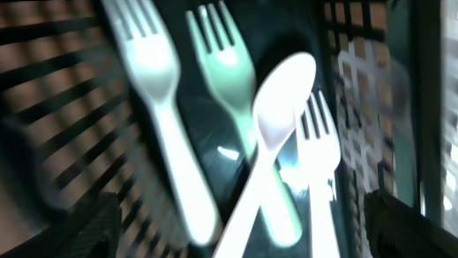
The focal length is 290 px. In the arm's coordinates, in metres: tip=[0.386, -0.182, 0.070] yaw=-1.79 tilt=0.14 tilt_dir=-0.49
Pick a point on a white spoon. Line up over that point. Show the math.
White spoon: pixel (275, 112)
Where the gripper would land: (250, 125)
Error right in the image ≈ 0.013 m
Error up in the image ≈ 0.011 m
Image right, in the arm's axes = (cos(yaw), sin(yaw)) = (cos(-1.79), sin(-1.79)) = (-0.217, -0.976)
Image up, in the arm's axes = (-sin(yaw), cos(yaw)) = (0.976, -0.217)
Move = error right · image right + error up · image up = 0.013 · (-0.217, -0.976) + 0.011 · (0.976, -0.217) = (0.008, -0.015) m
New position = tip + move = (0.386, -0.182) + (0.008, -0.015) = (0.394, -0.197) m
Distance to move = √(0.008² + (-0.015)²) = 0.017 m
Lined up before moving (within 0.02 m)? 0.017 < 0.02, so yes
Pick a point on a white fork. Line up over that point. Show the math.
White fork: pixel (162, 95)
Where the gripper would land: (250, 125)
Error right in the image ≈ -0.047 m
Error up in the image ≈ 0.017 m
Image right, in the arm's axes = (cos(yaw), sin(yaw)) = (cos(-1.79), sin(-1.79)) = (-0.217, -0.976)
Image up, in the arm's axes = (-sin(yaw), cos(yaw)) = (0.976, -0.217)
Move = error right · image right + error up · image up = -0.047 · (-0.217, -0.976) + 0.017 · (0.976, -0.217) = (0.027, 0.042) m
New position = tip + move = (0.386, -0.182) + (0.027, 0.042) = (0.413, -0.140) m
Distance to move = √(0.027² + 0.042²) = 0.050 m
Lined up before moving (within 0.02 m)? 0.050 ≥ 0.02, so no
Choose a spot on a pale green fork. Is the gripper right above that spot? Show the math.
Pale green fork: pixel (228, 77)
Where the gripper would land: (250, 125)
Error right in the image ≈ -0.012 m
Error up in the image ≈ 0.027 m
Image right, in the arm's axes = (cos(yaw), sin(yaw)) = (cos(-1.79), sin(-1.79)) = (-0.217, -0.976)
Image up, in the arm's axes = (-sin(yaw), cos(yaw)) = (0.976, -0.217)
Move = error right · image right + error up · image up = -0.012 · (-0.217, -0.976) + 0.027 · (0.976, -0.217) = (0.029, 0.006) m
New position = tip + move = (0.386, -0.182) + (0.029, 0.006) = (0.415, -0.176) m
Distance to move = √(0.029² + 0.006²) = 0.030 m
Lined up (within 0.02 m)? 0.030 ≥ 0.02, so no
